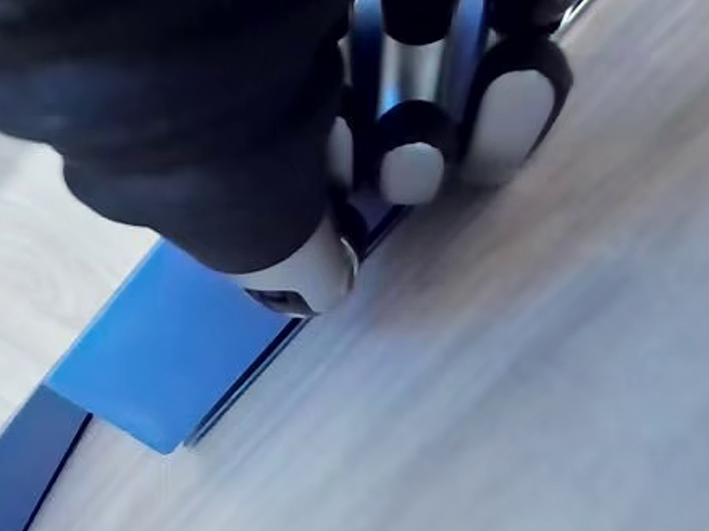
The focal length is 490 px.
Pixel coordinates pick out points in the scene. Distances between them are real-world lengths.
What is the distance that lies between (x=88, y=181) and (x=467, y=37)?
0.227ft

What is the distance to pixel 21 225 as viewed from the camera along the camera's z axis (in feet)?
1.08

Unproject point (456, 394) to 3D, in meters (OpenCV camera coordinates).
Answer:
(0.020, 0.026, 0.100)

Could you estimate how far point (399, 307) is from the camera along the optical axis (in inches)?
5.24

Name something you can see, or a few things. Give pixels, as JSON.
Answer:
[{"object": "folder", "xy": [157, 346]}]

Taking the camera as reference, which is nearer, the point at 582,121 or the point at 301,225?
the point at 301,225

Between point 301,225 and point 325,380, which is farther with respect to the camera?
point 325,380

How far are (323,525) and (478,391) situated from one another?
0.04 m

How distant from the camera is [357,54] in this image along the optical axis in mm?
91

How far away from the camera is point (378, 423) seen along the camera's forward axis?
0.365 feet

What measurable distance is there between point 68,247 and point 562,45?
333 millimetres

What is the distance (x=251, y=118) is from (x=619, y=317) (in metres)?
0.07

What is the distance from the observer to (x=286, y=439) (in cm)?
13.3

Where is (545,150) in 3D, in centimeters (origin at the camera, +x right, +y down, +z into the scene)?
(4.9, -3.0, 12.8)

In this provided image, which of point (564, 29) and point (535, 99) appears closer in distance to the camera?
point (535, 99)

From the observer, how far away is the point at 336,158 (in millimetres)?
101

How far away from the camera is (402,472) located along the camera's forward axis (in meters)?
0.10

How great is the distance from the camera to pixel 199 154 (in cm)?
6.1
